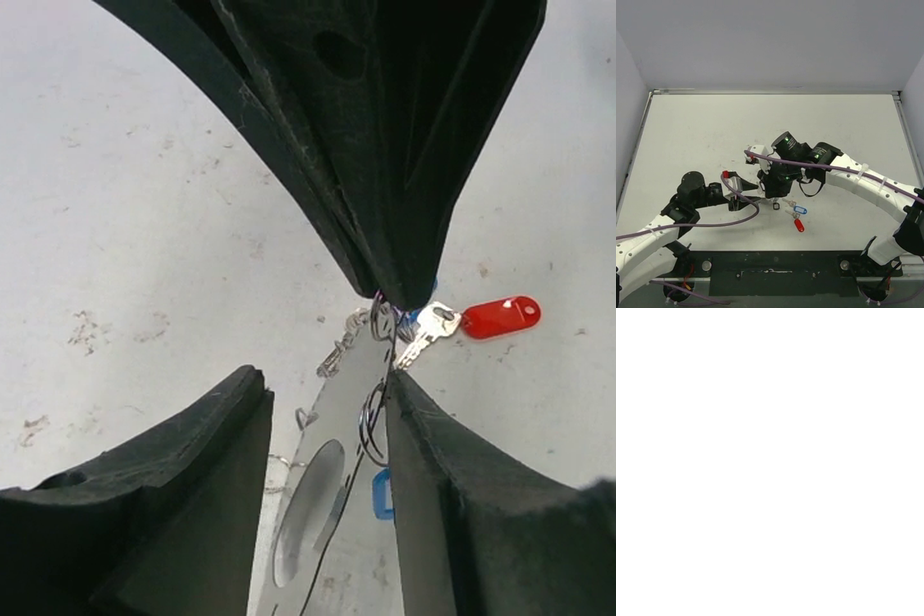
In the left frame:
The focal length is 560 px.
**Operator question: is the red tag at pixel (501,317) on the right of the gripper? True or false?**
true

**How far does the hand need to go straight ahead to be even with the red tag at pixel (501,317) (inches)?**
5.1

